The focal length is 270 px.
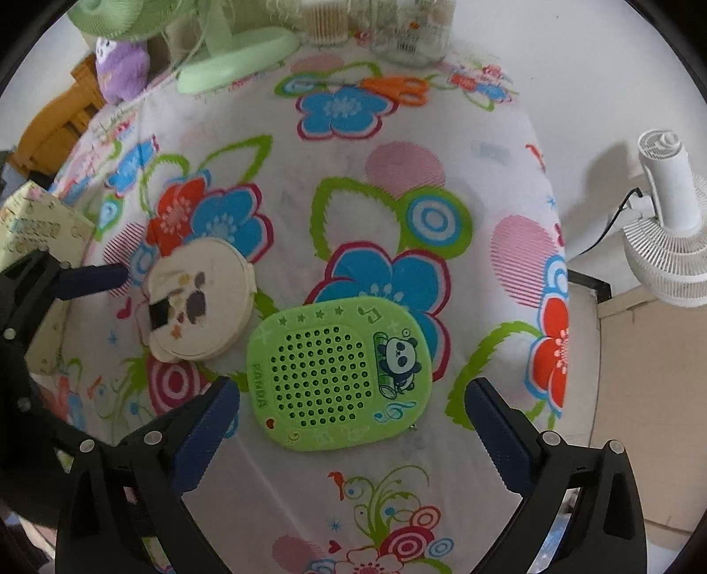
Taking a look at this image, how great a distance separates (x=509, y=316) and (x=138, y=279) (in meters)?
0.245

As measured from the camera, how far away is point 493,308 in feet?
0.453

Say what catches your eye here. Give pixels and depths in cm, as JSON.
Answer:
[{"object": "green case", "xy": [340, 375], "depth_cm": 12.5}, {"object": "disc", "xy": [201, 300], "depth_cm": 13.6}]

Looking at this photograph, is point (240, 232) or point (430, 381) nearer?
point (430, 381)

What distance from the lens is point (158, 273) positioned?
14.4 cm

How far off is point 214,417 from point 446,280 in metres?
0.129

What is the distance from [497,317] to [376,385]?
0.077 meters

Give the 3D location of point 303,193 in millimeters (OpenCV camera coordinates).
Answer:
(-30, -68, 160)

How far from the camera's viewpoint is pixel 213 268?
14.1cm

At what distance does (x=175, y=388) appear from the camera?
132 mm

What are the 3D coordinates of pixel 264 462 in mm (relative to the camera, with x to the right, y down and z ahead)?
(-46, 85, 122)

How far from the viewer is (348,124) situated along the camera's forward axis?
0.176m

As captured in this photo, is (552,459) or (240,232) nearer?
(552,459)

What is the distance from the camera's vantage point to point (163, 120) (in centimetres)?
20.2

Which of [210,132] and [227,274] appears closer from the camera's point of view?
[227,274]

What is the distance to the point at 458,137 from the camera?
0.171 meters

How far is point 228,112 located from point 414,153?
0.586 ft

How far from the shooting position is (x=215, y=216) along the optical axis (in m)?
0.160
